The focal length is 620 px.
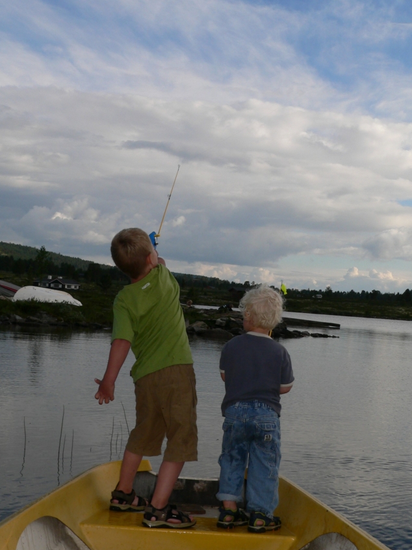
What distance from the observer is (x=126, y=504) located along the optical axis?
461 cm

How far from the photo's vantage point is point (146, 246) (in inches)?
175

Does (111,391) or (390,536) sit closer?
(111,391)

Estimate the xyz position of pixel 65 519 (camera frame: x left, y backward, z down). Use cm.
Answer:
(90, -394, 157)

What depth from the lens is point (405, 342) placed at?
49.9m

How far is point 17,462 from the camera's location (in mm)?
9306

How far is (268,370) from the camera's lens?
4.66m

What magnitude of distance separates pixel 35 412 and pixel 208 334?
31112 millimetres

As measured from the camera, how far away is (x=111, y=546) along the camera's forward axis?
13.4ft

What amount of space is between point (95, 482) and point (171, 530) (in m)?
0.92

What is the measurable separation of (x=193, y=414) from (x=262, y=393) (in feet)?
1.84

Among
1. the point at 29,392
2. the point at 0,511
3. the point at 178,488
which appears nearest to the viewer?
the point at 178,488

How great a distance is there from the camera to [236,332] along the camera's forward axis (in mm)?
45185

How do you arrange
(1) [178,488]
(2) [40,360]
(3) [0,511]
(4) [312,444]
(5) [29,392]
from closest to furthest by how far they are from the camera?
(1) [178,488] → (3) [0,511] → (4) [312,444] → (5) [29,392] → (2) [40,360]

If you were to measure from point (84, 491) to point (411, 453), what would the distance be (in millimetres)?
9343

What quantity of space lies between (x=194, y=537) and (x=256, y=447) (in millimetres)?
845

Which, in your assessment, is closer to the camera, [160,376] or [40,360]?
[160,376]

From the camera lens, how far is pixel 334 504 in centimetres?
838

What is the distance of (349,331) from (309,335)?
1254cm

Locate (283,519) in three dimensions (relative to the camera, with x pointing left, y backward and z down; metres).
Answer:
(-0.59, -4.72, 1.88)

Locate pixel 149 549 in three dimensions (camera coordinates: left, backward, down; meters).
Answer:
(0.37, -4.03, 1.80)

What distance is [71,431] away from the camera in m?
11.6

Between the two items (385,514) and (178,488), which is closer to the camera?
(178,488)
